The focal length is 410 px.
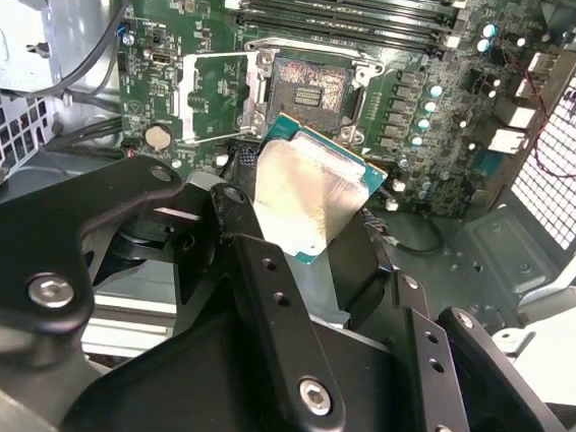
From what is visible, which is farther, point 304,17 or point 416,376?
point 304,17

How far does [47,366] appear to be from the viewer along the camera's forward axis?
6.0 cm

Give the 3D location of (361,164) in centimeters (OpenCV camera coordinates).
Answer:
(2.5, -1.8, 14.1)

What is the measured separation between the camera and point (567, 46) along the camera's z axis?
10.54 inches

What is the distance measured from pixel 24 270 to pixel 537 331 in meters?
0.270

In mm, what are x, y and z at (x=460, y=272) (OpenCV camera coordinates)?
(130, 43, 309)

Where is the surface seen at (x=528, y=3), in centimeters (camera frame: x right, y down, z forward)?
(16.0, -14.2, 27.4)

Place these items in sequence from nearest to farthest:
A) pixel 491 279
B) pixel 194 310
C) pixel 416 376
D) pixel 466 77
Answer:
pixel 416 376 < pixel 194 310 < pixel 491 279 < pixel 466 77

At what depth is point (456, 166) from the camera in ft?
1.127

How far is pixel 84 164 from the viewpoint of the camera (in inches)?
13.65

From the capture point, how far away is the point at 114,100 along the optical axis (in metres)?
0.323

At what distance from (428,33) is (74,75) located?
233 millimetres

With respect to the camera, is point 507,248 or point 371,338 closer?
point 371,338

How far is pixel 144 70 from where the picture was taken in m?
0.296

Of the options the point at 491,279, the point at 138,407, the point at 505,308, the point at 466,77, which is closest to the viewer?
the point at 138,407

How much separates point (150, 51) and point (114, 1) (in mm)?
37

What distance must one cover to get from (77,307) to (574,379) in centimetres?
31.9

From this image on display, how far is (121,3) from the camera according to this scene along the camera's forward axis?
0.845 feet

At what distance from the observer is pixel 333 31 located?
11.07 inches

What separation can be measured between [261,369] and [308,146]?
0.280 feet

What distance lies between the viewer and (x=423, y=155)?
0.338m

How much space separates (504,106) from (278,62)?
0.169 m

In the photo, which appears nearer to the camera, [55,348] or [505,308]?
[55,348]
